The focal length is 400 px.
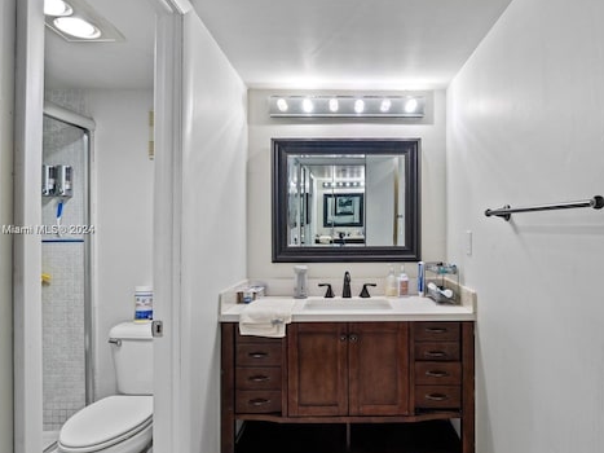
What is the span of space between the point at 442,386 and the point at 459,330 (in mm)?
294

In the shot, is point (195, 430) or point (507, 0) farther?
point (195, 430)

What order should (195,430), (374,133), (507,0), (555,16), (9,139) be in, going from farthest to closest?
(374,133), (195,430), (507,0), (555,16), (9,139)

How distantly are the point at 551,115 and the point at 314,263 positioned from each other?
5.56ft

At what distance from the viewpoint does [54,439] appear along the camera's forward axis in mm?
2350

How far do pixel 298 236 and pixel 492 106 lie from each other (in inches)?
55.2

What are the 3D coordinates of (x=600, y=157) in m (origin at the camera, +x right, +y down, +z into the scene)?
(0.75, -0.17, 0.93)

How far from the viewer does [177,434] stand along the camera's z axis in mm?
1620

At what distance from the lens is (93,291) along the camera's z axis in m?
2.27

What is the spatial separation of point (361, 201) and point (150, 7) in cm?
153

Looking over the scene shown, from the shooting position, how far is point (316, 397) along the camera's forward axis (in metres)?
2.00

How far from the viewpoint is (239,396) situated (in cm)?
203

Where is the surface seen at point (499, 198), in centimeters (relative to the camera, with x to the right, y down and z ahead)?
(82, -12, 157)

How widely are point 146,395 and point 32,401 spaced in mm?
1569

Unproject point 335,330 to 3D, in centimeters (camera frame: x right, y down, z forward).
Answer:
(18, 53, 200)

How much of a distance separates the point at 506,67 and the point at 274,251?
5.48ft

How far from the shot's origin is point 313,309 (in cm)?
211

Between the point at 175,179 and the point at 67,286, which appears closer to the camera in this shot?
the point at 175,179

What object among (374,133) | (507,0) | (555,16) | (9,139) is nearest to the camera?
(9,139)

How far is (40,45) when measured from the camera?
874mm

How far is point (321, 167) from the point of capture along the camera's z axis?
103 inches

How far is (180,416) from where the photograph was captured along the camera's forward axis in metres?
1.63

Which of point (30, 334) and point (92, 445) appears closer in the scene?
point (30, 334)
